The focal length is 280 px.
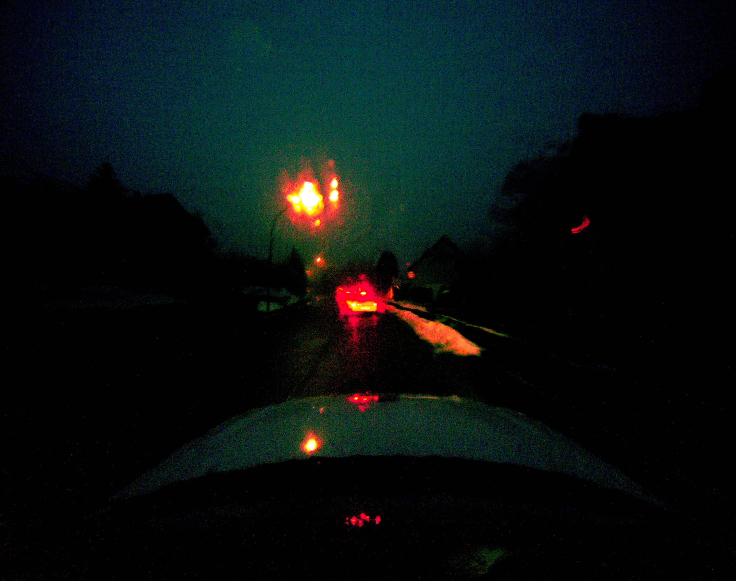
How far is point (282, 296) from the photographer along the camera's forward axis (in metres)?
28.9

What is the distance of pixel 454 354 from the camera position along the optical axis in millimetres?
6615

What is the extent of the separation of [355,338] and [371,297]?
7.61 m

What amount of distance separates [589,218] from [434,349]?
33.6 ft

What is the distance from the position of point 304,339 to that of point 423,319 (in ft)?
16.7

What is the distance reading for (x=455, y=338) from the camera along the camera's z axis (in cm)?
710

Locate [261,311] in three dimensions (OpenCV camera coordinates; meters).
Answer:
(-7.28, 1.45, 17.93)

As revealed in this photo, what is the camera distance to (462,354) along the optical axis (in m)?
6.50

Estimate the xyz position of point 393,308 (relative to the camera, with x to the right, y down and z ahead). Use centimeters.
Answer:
(147, 139, 1939)

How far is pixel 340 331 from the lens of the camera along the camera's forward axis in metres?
10.1

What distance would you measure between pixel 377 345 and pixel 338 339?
170cm

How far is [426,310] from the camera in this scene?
18.1 meters

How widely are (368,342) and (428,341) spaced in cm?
175

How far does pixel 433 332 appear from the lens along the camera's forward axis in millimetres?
8543

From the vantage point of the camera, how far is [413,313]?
14.0 m

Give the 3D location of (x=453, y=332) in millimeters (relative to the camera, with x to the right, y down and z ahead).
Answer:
(2174, 1177, 7433)

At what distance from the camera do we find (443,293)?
15.0 metres
